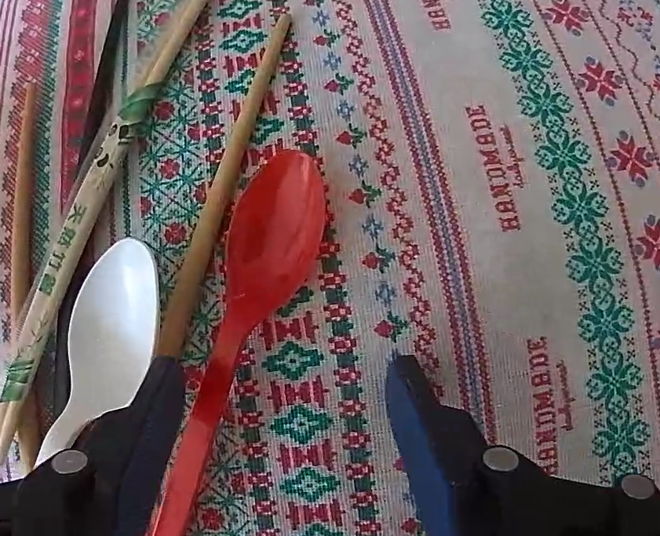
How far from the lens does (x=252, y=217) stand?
5.05 inches

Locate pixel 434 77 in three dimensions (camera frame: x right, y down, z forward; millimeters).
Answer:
(34, -60, 142)

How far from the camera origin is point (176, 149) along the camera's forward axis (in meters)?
0.148

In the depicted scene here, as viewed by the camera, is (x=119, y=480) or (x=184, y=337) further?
(x=184, y=337)

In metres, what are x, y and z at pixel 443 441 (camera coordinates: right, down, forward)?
(0.022, 0.033, 0.087)

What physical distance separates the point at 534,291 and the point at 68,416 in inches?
5.55

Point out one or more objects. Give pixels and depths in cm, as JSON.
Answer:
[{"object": "red spoon", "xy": [256, 281], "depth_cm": 12.8}, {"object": "white spoon", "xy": [107, 336], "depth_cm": 12.7}]

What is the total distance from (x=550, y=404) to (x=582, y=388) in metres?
0.011

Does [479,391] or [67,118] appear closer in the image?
[479,391]

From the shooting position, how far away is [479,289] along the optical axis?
0.130 metres

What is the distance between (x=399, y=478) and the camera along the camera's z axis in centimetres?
12.3

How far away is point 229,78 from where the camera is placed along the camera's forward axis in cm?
15.0

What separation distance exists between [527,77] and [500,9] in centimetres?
2.9

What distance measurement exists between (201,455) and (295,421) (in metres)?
0.029

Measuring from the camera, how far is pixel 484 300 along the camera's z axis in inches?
5.09

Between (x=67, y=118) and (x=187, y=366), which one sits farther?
(x=67, y=118)

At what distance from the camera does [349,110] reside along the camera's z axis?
143mm

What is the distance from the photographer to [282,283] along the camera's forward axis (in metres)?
0.128
